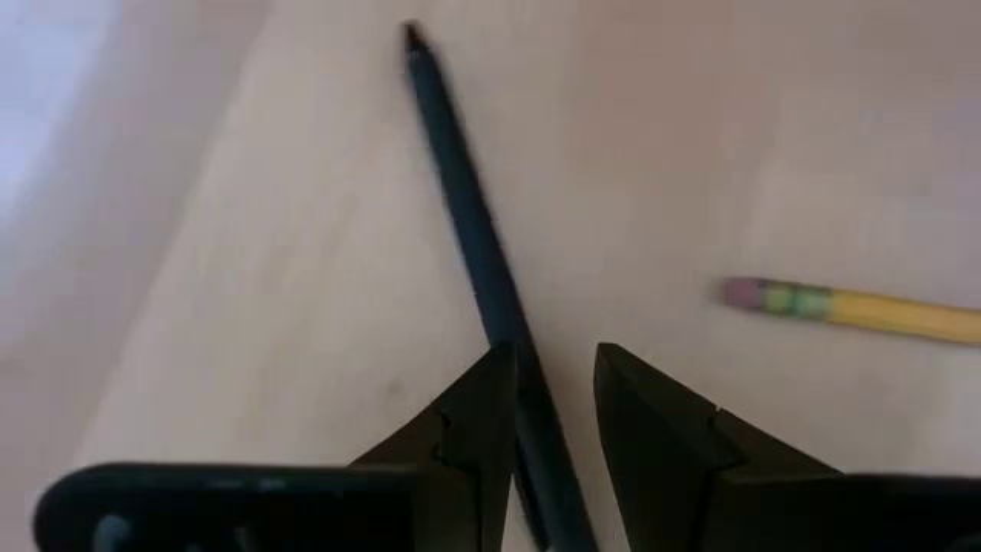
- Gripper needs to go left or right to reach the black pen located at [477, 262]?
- Left
